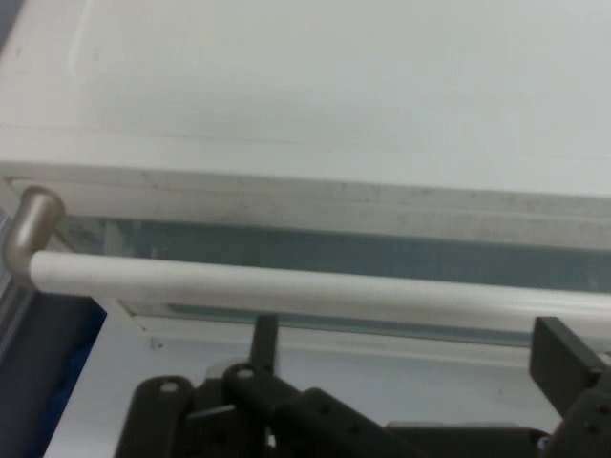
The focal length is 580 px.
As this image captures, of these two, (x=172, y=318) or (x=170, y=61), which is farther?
(x=172, y=318)

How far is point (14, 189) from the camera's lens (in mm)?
318

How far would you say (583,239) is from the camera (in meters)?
0.31

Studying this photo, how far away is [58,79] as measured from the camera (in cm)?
32.3

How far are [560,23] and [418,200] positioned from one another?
0.14m

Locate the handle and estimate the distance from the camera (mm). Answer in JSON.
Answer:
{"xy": [316, 290], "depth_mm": 281}

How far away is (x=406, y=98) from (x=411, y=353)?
26.9cm

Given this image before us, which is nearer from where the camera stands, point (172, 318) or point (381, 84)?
point (381, 84)

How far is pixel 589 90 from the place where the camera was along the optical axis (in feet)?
1.00

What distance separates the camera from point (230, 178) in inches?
11.60

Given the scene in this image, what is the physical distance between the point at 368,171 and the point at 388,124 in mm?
31

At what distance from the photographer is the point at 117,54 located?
1.082ft

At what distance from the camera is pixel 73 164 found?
0.981 ft

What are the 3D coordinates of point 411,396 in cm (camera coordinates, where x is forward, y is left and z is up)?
(52.4, -9.5, -15.2)

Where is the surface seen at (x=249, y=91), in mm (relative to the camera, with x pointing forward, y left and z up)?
(317, 31, 75)

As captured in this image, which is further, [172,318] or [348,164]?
[172,318]

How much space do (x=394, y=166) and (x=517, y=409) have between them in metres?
0.33

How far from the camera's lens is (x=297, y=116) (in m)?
0.31
